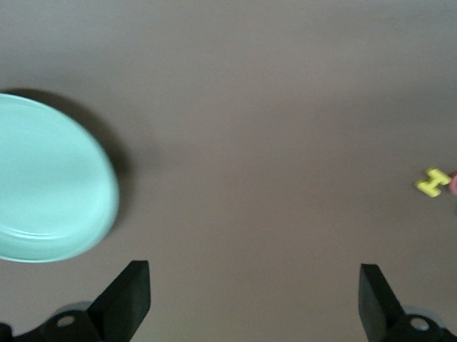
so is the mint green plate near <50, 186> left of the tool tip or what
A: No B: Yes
B

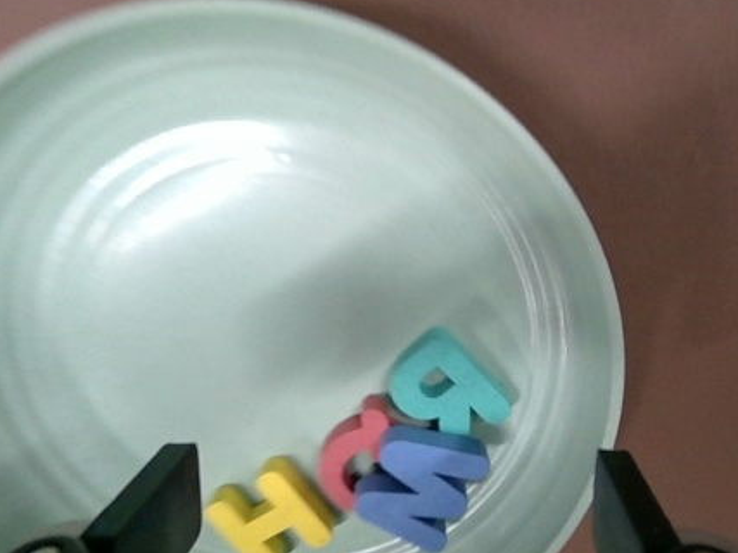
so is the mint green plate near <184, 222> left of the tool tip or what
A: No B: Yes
B

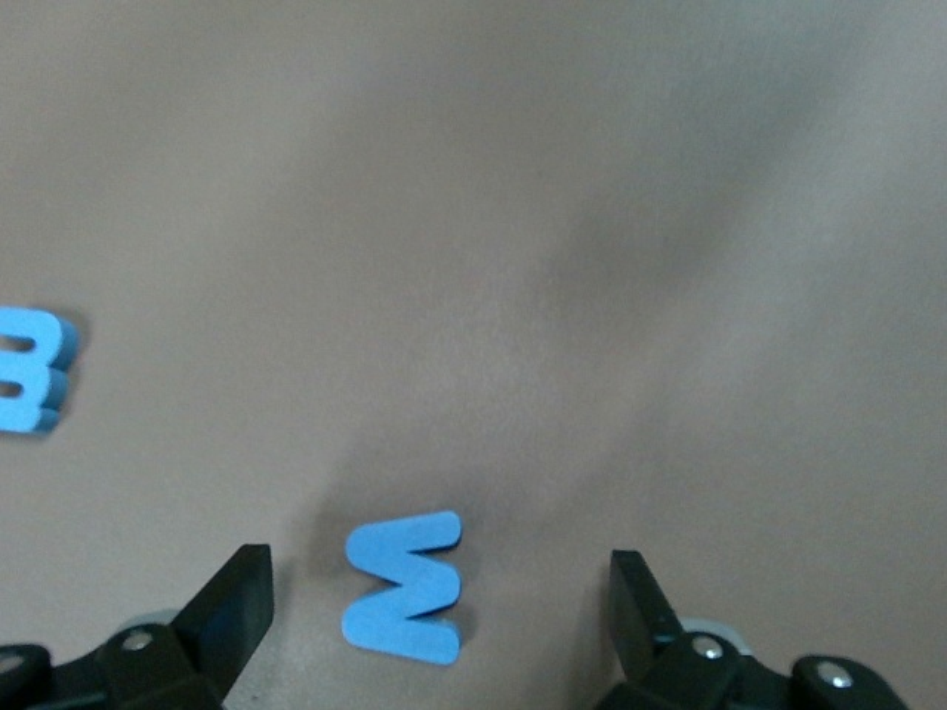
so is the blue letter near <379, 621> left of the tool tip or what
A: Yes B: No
A

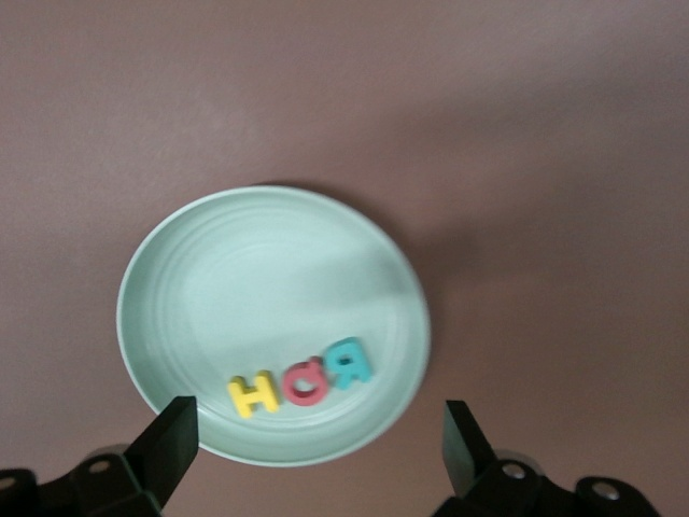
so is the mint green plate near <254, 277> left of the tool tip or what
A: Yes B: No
A

